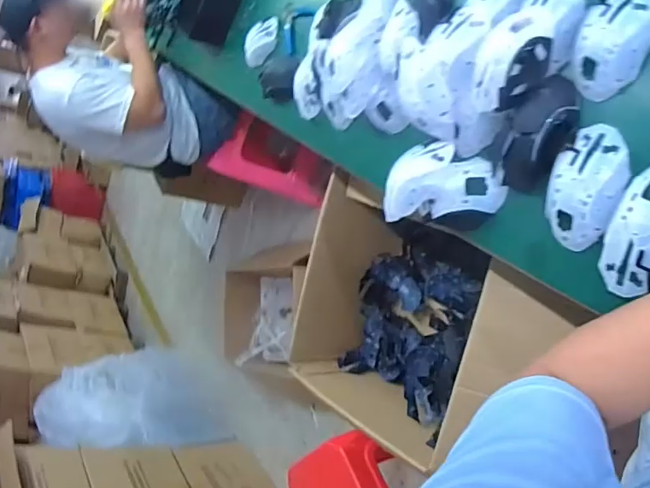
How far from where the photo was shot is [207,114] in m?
1.48

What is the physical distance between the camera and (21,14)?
1.18 meters

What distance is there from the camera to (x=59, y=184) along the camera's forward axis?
4.03m

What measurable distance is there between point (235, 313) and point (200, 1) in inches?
48.56

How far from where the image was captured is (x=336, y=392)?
2.961 feet

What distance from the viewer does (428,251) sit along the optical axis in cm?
93.3

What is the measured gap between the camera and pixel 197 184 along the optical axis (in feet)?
7.28

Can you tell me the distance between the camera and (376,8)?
24.94 inches

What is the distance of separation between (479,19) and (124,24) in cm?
117.2

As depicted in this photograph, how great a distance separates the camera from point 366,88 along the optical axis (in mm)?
622

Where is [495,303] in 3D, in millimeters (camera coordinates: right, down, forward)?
(206, 75, 618)

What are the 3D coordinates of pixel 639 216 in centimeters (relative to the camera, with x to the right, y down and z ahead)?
(25.3, -1.9, 37.1)

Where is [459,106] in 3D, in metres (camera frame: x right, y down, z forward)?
(0.136, -0.141, 0.514)

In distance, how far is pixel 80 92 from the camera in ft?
4.01
